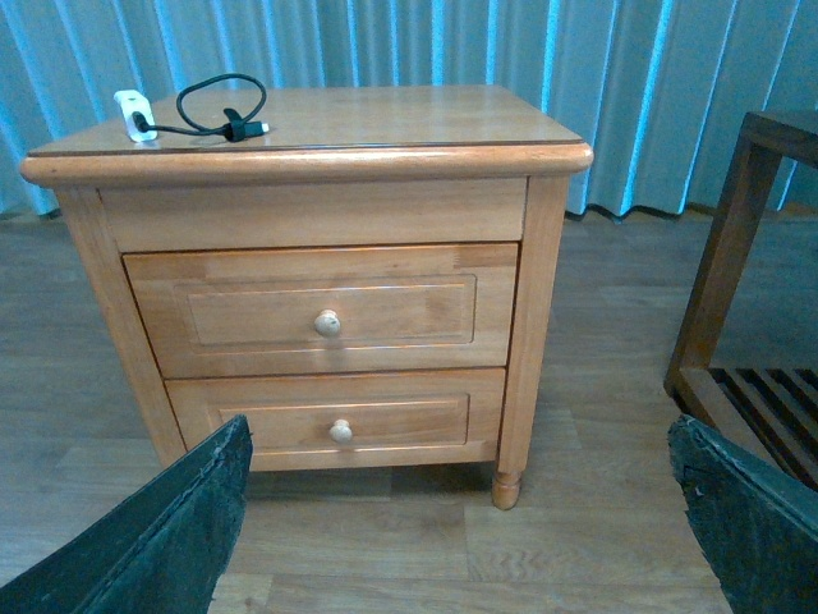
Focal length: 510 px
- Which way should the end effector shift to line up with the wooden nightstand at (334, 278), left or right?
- Left
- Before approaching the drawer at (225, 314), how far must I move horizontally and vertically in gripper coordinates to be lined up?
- Left: 193mm and down: 184mm
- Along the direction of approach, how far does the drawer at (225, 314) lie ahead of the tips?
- Roughly 361mm
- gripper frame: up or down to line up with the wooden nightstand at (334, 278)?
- Down
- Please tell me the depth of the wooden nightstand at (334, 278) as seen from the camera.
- Roughly 490mm
